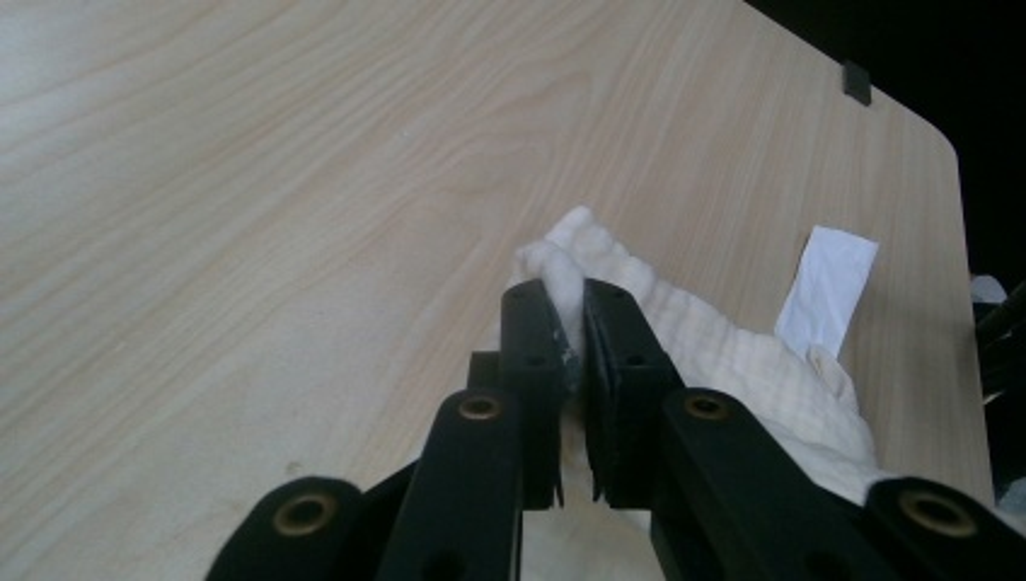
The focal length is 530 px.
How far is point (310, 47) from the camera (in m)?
0.215
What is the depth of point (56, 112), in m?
0.164
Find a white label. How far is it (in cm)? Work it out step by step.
Pixel: (826, 289)
Edge pixels: (794, 281), (855, 305)
Apparent span = sqrt((855 - 794)^2 + (305 - 281)^2) = 66 px
Real span: about 3.0 cm
Depth = focal length * real span / apparent span = 530 * 3.0 / 66 = 24.1 cm
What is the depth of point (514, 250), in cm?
19.7
